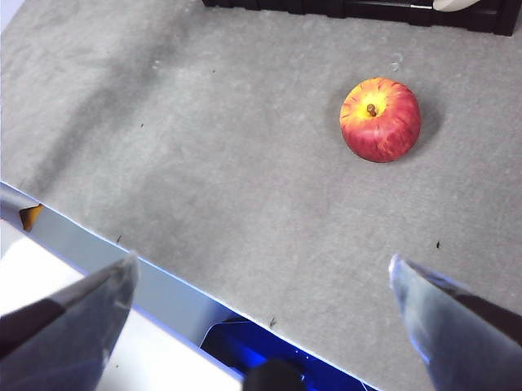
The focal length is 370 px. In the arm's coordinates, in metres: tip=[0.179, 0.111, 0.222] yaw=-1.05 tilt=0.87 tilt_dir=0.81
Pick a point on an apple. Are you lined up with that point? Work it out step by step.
Apple: at (380, 120)
Where the gripper would land if it went straight down: (345, 329)
Gap right in the picture ≈ 0.051 m
Gap up in the picture ≈ 0.160 m
Picture right, in the arm's axes = (cos(yaw), sin(yaw)) = (cos(-1.05), sin(-1.05)) = (0.498, -0.867)
Picture up, in the arm's axes = (-sin(yaw), cos(yaw)) = (0.867, 0.498)
Move = gap right * picture right + gap up * picture up = 0.051 * (0.498, -0.867) + 0.160 * (0.867, 0.498) = (0.164, 0.035) m
New position = tip + move = (0.179, 0.111) + (0.164, 0.035) = (0.343, 0.146) m
Distance to move = sqrt(0.164^2 + 0.035^2) = 0.168 m
Lined up (within 0.02 m)? 0.168 >= 0.02, so no
